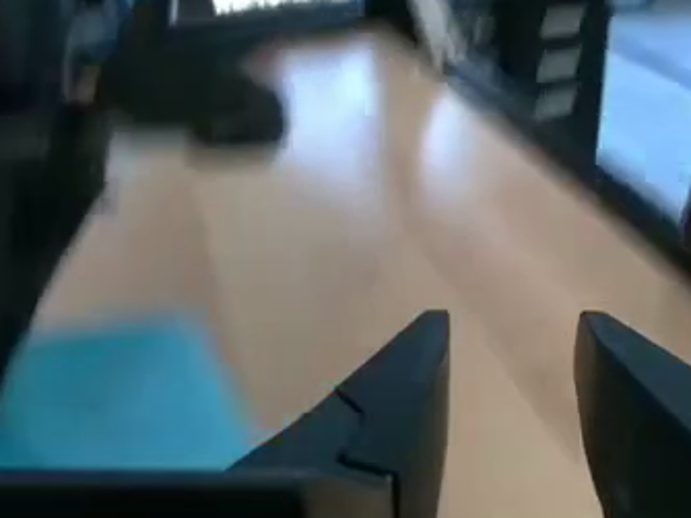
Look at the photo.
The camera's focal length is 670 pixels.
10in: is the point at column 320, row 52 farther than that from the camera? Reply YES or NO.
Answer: YES
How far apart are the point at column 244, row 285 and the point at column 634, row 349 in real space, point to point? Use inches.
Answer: Roughly 9.8in
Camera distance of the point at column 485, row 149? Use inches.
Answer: Roughly 16.0in
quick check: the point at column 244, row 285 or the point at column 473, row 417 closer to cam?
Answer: The point at column 473, row 417
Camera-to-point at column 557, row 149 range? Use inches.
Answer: Roughly 15.1in
